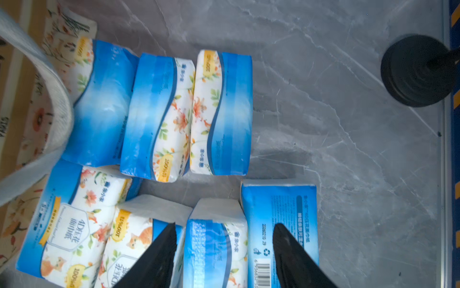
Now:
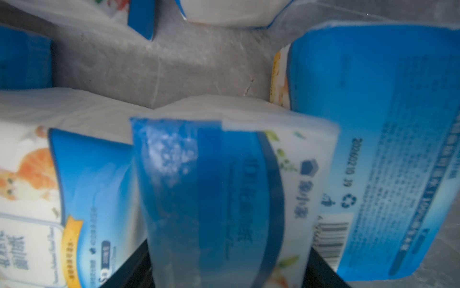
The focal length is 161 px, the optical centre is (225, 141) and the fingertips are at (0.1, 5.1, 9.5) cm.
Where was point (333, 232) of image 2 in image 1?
[263, 269]
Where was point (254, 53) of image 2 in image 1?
[232, 178]
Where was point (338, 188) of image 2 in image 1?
[261, 245]
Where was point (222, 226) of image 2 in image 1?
[212, 255]
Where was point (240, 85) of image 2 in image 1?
[226, 192]
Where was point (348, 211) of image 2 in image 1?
[268, 257]
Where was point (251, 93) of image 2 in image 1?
[231, 195]
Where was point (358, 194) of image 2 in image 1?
[270, 249]
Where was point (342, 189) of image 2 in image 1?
[262, 246]
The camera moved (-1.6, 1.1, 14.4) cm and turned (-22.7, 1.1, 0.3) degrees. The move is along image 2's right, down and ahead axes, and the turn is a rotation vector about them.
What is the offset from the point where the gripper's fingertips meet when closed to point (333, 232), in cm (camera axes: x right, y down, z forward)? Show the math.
Same point in image 1: (263, 269)
Lens distortion: small
With the camera's turn undone = (263, 269) rotated by (22.7, -1.1, -0.3) degrees = (253, 186)
Disparity in x = 253 − 333 = -80 px
Pixels from centre = 253 − 225 = 28 px
Depth = (focal length × move right − pixels from centre × move ahead) ÷ disparity = (161 × (-1.6) − 28 × 14.4) ÷ (-80) = (-257.6 − 403.2) ÷ (-80) = -660.8 ÷ (-80) = 8.3 cm
Right of the camera ≈ 5.6 cm
Down from the camera ≈ 4.4 cm
Offset = (right, down, depth) − fingertips = (5.6, 4.4, 8.3) − (0.1, 5.1, 9.5) = (5.5, -0.7, -1.2) cm
Is that point where the fingertips would close? no
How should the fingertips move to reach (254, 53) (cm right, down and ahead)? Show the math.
Same point in image 1: (232, 178)
Lens distortion: small, but non-square pixels can throw off triangulation
Depth ≈ 12.3 cm
Right of the camera ≈ 2.2 cm
Down from the camera ≈ -6.2 cm
Offset = (right, down, depth) − fingertips = (2.2, -6.2, 12.3) − (0.1, 5.1, 9.5) = (2.1, -11.3, 2.8) cm
Is that point where the fingertips would close? no
